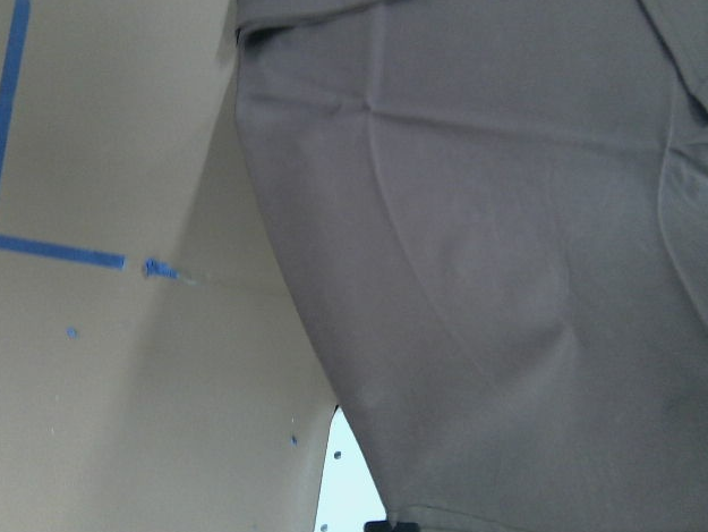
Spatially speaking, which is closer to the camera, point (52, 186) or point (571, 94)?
point (52, 186)

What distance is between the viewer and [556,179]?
424mm

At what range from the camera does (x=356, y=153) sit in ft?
1.256

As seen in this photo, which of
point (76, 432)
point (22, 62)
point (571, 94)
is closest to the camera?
point (22, 62)

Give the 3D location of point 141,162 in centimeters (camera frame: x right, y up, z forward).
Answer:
(-15.3, 7.4, 38.0)

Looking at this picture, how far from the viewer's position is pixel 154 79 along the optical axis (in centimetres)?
37.9

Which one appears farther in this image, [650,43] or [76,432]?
[650,43]

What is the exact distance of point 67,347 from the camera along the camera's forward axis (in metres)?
0.377

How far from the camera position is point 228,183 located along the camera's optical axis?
1.296ft

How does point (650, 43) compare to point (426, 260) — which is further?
point (650, 43)

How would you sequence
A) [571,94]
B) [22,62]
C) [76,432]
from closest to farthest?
[22,62] → [76,432] → [571,94]

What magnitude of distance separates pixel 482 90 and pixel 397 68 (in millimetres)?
71

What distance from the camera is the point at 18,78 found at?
35.6 centimetres

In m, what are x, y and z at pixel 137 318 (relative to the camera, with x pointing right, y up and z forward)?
(-0.159, -0.038, 0.387)

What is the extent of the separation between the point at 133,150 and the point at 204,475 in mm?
251

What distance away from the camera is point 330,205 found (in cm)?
36.8

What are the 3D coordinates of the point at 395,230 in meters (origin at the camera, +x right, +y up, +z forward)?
(0.030, 0.025, 0.378)

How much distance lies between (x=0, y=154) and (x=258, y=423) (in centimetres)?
26.5

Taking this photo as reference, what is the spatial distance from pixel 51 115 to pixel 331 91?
19.5 cm

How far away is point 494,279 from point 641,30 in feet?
0.863

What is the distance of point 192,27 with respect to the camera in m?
0.382

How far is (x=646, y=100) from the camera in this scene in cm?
45.2

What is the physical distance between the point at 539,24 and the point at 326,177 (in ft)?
0.731
